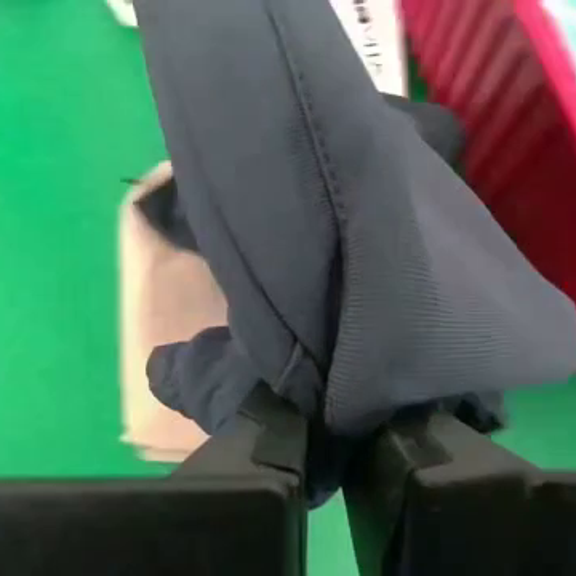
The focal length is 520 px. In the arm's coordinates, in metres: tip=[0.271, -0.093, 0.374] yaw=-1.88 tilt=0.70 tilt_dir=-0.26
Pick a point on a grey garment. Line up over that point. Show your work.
Grey garment: at (397, 312)
Where the gripper would land: (310, 376)
Error right in the image: about 0.012 m
Error up in the image: about 0.005 m
Image right, in the arm's axes = (cos(yaw), sin(yaw)) = (cos(-1.88), sin(-1.88)) = (-0.304, -0.953)
Image up, in the arm's axes = (-sin(yaw), cos(yaw)) = (0.953, -0.304)
Move = error right * image right + error up * image up = 0.012 * (-0.304, -0.953) + 0.005 * (0.953, -0.304) = (0.001, -0.013) m
Target = tip + move = (0.271, -0.093) + (0.001, -0.013) = (0.272, -0.106) m
Distance to move = sqrt(0.001^2 + (-0.013)^2) = 0.013 m
Already lined up (within 0.02 m)? 0.013 < 0.02, so yes
